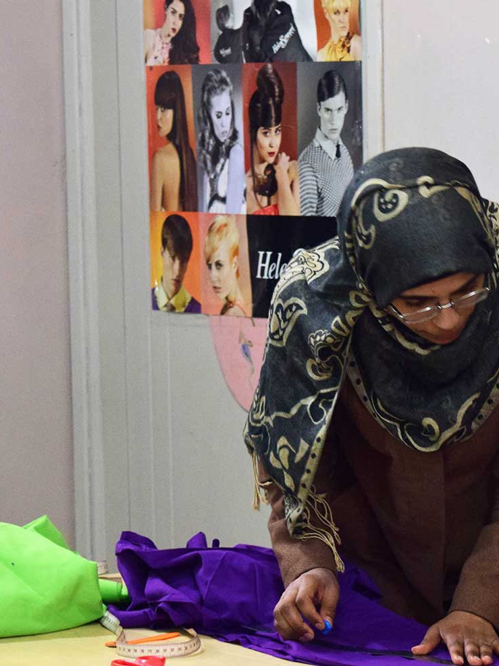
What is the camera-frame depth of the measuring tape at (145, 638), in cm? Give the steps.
Edge pixels: (101, 624), (201, 647)
Real span across the view ≈ 13.1 cm
Span in pixels = √((201 - 101)² + (647 - 624)²) = 103 px
Focal length ≈ 3220 px
Depth = focal length × real span / span in pixels = 3220 × 13.1 / 103 = 409.5 cm
